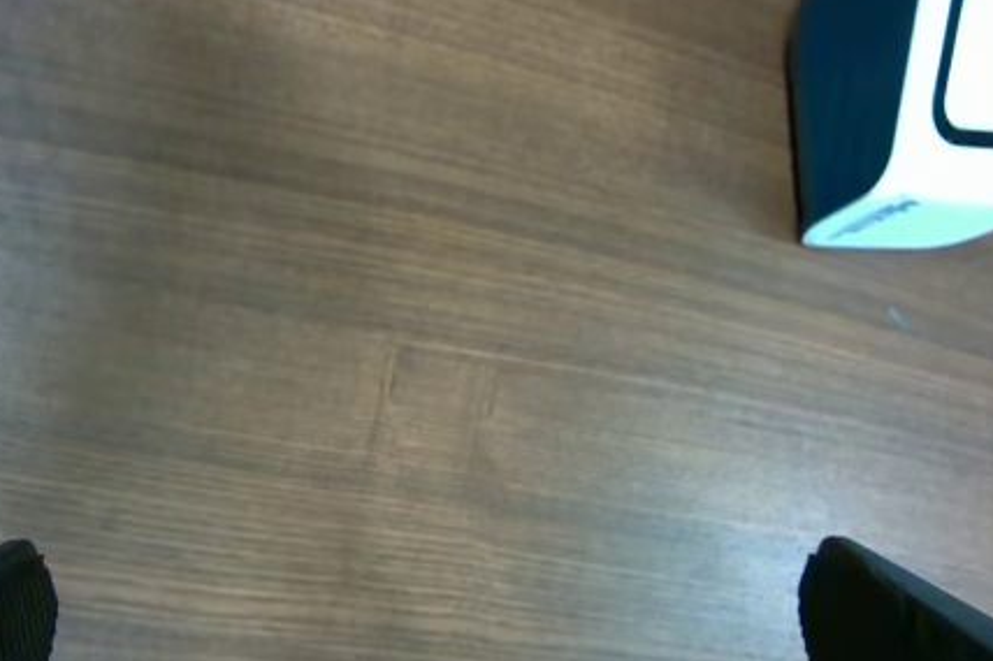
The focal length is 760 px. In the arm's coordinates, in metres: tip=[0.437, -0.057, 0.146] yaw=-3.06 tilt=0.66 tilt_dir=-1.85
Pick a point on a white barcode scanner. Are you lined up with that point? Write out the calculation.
White barcode scanner: at (957, 19)
Where the gripper would land if lowered straight down: (300, 488)
Gap right in the image ≈ 0.201 m
Gap up in the image ≈ 0.155 m
Image right, in the arm's axes = (cos(yaw), sin(yaw)) = (cos(-3.06), sin(-3.06)) = (-0.997, -0.082)
Image up, in the arm's axes = (-sin(yaw), cos(yaw)) = (0.082, -0.997)
Move = gap right · image right + gap up · image up = 0.201 · (-0.997, -0.082) + 0.155 · (0.082, -0.997) = (-0.188, -0.171) m
Target = tip + move = (0.437, -0.057) + (-0.188, -0.171) = (0.249, -0.228) m
Distance to move = √((-0.188)² + (-0.171)²) = 0.254 m
Lined up (within 0.02 m)? 0.254 ≥ 0.02, so no
